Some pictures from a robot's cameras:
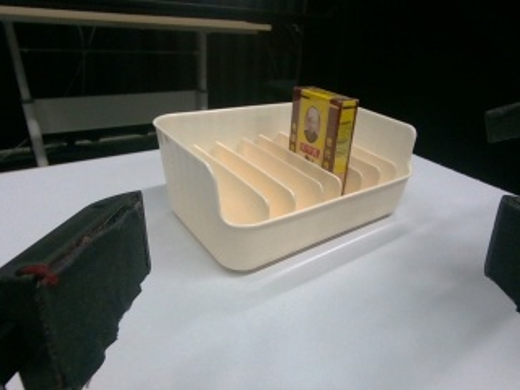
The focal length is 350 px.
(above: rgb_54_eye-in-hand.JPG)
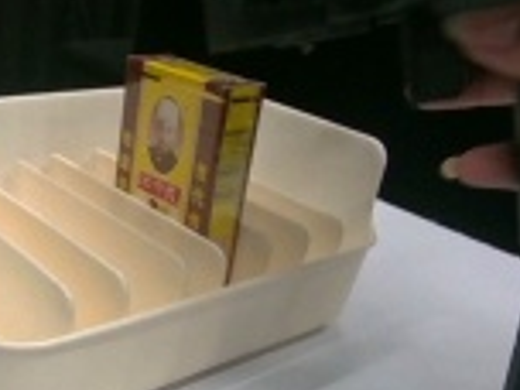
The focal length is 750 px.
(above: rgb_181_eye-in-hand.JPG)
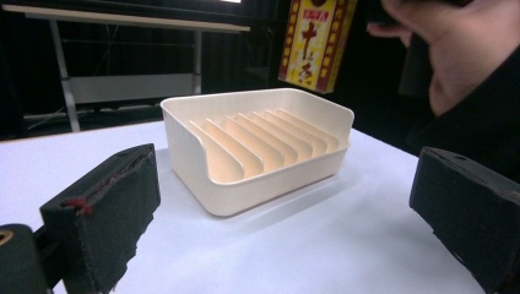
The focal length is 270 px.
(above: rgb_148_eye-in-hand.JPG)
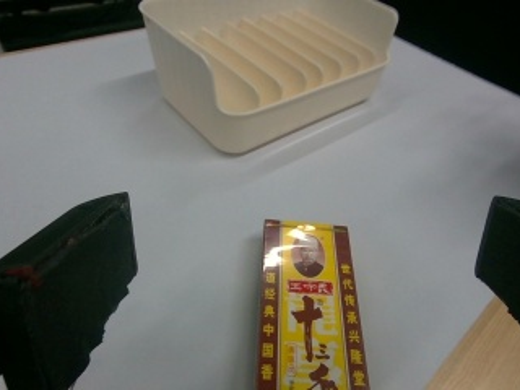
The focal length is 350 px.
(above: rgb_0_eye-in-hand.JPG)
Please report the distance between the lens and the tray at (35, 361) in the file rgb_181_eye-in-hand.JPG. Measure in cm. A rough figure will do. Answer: The tray at (35, 361) in the file rgb_181_eye-in-hand.JPG lies at roughly 24cm from the camera.
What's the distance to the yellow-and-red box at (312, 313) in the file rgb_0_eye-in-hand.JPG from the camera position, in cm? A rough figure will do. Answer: The camera depth at the yellow-and-red box at (312, 313) in the file rgb_0_eye-in-hand.JPG is 20cm.
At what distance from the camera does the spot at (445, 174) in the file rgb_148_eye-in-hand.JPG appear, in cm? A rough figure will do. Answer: The distance between the lens and the spot at (445, 174) in the file rgb_148_eye-in-hand.JPG is 8cm.
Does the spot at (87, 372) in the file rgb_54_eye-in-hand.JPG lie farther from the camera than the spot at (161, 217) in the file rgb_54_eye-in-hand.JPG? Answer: Nope.
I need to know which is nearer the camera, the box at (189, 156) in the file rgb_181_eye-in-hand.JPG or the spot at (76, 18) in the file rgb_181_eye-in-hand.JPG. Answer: Of the box at (189, 156) in the file rgb_181_eye-in-hand.JPG and the spot at (76, 18) in the file rgb_181_eye-in-hand.JPG, the shallower in depth is the box at (189, 156) in the file rgb_181_eye-in-hand.JPG.
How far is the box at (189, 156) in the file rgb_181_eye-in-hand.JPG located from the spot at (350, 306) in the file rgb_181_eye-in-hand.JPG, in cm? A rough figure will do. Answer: The real-world distance between the box at (189, 156) in the file rgb_181_eye-in-hand.JPG and the spot at (350, 306) in the file rgb_181_eye-in-hand.JPG is approximately 16cm.
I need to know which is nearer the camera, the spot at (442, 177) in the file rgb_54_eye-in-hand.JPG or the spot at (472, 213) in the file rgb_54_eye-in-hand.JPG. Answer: Of the two, the spot at (442, 177) in the file rgb_54_eye-in-hand.JPG and the spot at (472, 213) in the file rgb_54_eye-in-hand.JPG, the one nearest the camera is the spot at (472, 213) in the file rgb_54_eye-in-hand.JPG.
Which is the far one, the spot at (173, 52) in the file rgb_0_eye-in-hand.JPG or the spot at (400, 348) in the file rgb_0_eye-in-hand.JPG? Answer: As for the spot at (173, 52) in the file rgb_0_eye-in-hand.JPG and the spot at (400, 348) in the file rgb_0_eye-in-hand.JPG, the farther away is the spot at (173, 52) in the file rgb_0_eye-in-hand.JPG.
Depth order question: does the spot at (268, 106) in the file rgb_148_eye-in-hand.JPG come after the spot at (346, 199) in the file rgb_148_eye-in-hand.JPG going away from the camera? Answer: Yep.
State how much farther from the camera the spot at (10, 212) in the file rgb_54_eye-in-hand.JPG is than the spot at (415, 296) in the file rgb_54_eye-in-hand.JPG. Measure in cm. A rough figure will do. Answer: Along the optical axis, the spot at (10, 212) in the file rgb_54_eye-in-hand.JPG is offset behind the spot at (415, 296) in the file rgb_54_eye-in-hand.JPG by 7cm.
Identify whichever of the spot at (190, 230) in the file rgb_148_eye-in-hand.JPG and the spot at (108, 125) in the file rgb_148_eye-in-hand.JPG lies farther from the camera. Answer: Of the spot at (190, 230) in the file rgb_148_eye-in-hand.JPG and the spot at (108, 125) in the file rgb_148_eye-in-hand.JPG, the more distant from the viewpoint is the spot at (108, 125) in the file rgb_148_eye-in-hand.JPG.
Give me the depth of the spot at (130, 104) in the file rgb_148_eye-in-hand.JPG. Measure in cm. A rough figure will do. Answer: The image puts the spot at (130, 104) in the file rgb_148_eye-in-hand.JPG at a depth of 212cm.
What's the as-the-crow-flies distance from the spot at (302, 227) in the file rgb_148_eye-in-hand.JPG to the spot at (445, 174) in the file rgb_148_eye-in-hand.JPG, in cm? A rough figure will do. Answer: Going straight from the spot at (302, 227) in the file rgb_148_eye-in-hand.JPG to the spot at (445, 174) in the file rgb_148_eye-in-hand.JPG covers 22cm.
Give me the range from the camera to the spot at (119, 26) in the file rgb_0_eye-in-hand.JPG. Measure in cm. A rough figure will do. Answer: The image puts the spot at (119, 26) in the file rgb_0_eye-in-hand.JPG at a depth of 192cm.
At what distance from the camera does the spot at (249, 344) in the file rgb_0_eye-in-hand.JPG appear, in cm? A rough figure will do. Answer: Relative to the camera, the spot at (249, 344) in the file rgb_0_eye-in-hand.JPG sits at a depth of 21cm.
